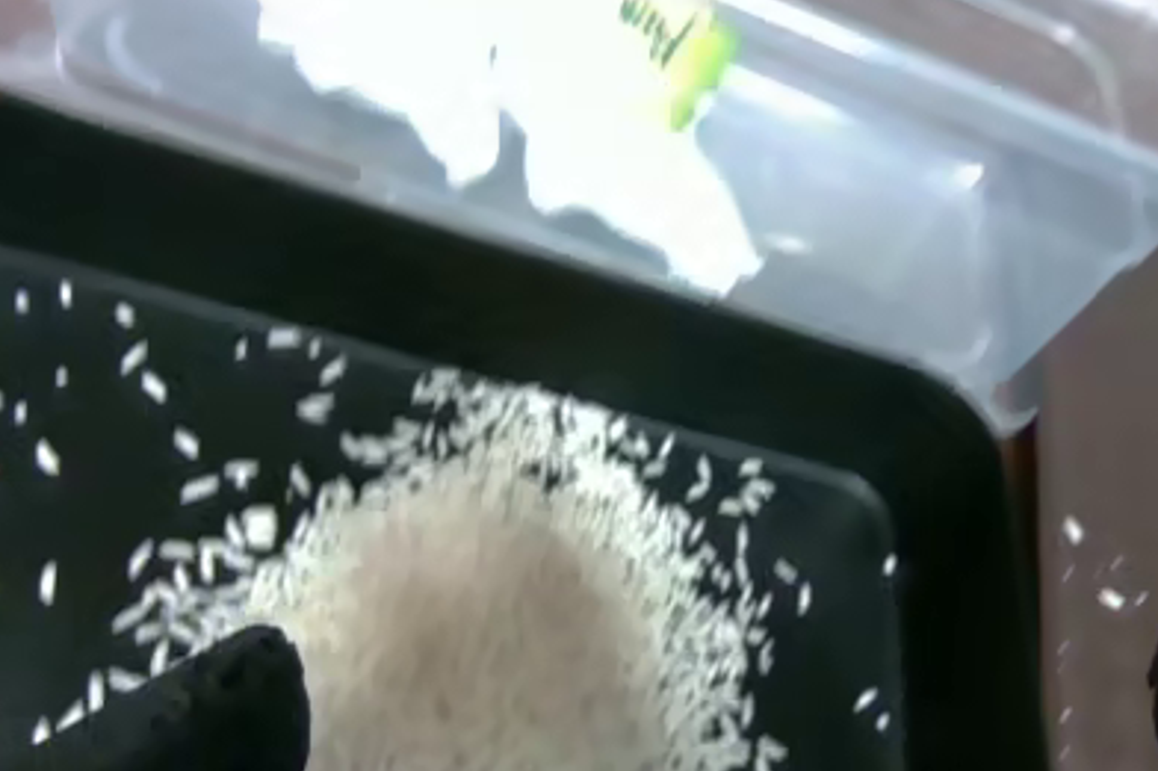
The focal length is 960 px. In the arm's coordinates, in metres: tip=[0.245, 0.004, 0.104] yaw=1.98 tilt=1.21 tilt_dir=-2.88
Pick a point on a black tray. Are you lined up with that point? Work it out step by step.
Black tray: at (958, 574)
Going straight down, the gripper lands: below the image
Error right in the image ≈ 0.099 m
Error up in the image ≈ 0.076 m
Image right, in the arm's axes = (cos(yaw), sin(yaw)) = (cos(1.98), sin(1.98)) = (-0.398, 0.917)
Image up, in the arm's axes = (-sin(yaw), cos(yaw)) = (-0.917, -0.398)
Move = error right × image right + error up × image up = 0.099 × (-0.398, 0.917) + 0.076 × (-0.917, -0.398) = (-0.109, 0.061) m
New position = tip + move = (0.245, 0.004) + (-0.109, 0.061) = (0.136, 0.065) m
Distance to move = √((-0.109)² + 0.061²) = 0.125 m
Lined up (within 0.02 m)? 0.125 ≥ 0.02, so no
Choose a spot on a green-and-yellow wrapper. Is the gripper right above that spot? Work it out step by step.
Green-and-yellow wrapper: at (672, 42)
Going straight down, the gripper lands: below the image
Error right in the image ≈ 0.012 m
Error up in the image ≈ 0.241 m
Image right, in the arm's axes = (cos(yaw), sin(yaw)) = (cos(1.98), sin(1.98)) = (-0.398, 0.917)
Image up, in the arm's axes = (-sin(yaw), cos(yaw)) = (-0.917, -0.398)
Move = error right × image right + error up × image up = 0.012 × (-0.398, 0.917) + 0.241 × (-0.917, -0.398) = (-0.226, -0.085) m
New position = tip + move = (0.245, 0.004) + (-0.226, -0.085) = (0.019, -0.081) m
Distance to move = √((-0.226)² + (-0.085)²) = 0.241 m
Lined up (within 0.02 m)? 0.241 ≥ 0.02, so no
